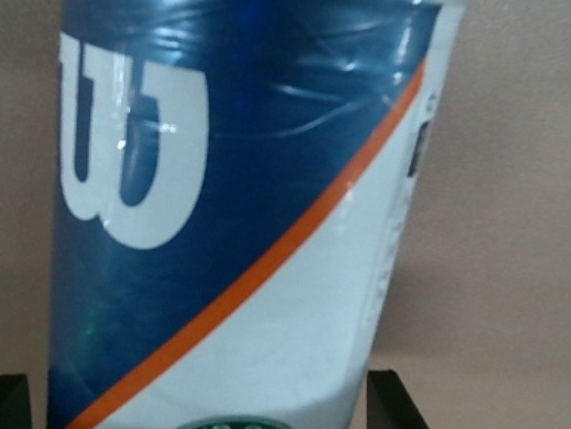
### From the camera, how far is the surface at (x=480, y=292)?
[A] 182 millimeters [B] 113 millimeters
[A] 182 millimeters

### Give the depth of the surface at (x=534, y=113) relative to the camera.
[A] 1046 millimeters [B] 300 millimeters [C] 160 millimeters [D] 560 millimeters
[C] 160 millimeters

### Is the surface at (x=166, y=224) further away from the camera than the surface at (x=471, y=136)?
[A] No [B] Yes
[A] No

### Let me know how far beyond the surface at (x=361, y=373) the surface at (x=556, y=275) sits along the viewing direction.
[A] 61 millimeters [B] 40 millimeters
[A] 61 millimeters

### Camera-to-surface at (x=105, y=321) range?
[A] 98 millimeters [B] 42 millimeters [C] 64 millimeters
[A] 98 millimeters

### Judging from the image, how far is the surface at (x=166, y=224) from the surface at (x=480, y=292)?
[A] 124 millimeters [B] 88 millimeters [C] 63 millimeters
[A] 124 millimeters

### Let me check the distance from the surface at (x=361, y=373) to the surface at (x=534, y=113).
[A] 89 millimeters [B] 155 millimeters
[A] 89 millimeters

